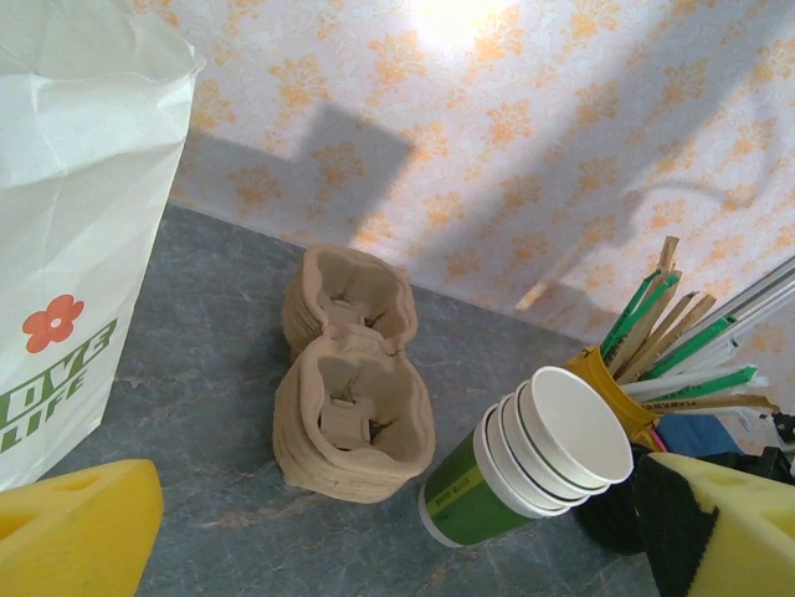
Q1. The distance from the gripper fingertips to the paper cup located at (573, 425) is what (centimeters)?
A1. The paper cup located at (573, 425) is 27.5 cm away.

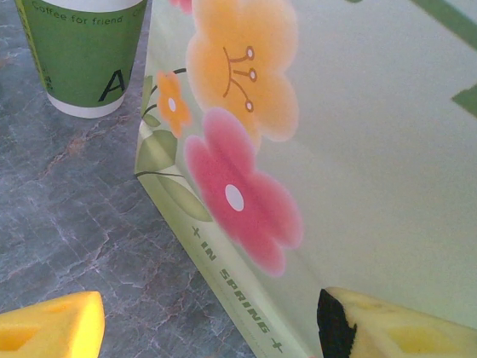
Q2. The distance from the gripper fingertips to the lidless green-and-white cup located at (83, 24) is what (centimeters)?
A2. The lidless green-and-white cup located at (83, 24) is 16.6 cm away.

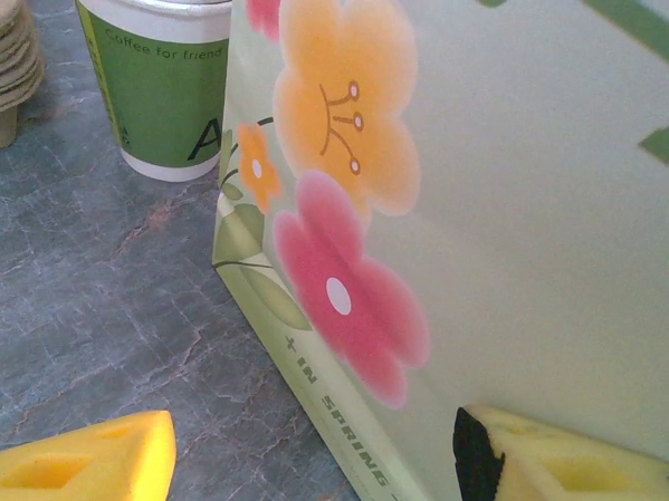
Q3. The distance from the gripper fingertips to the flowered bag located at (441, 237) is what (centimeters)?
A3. The flowered bag located at (441, 237) is 4.9 cm away.

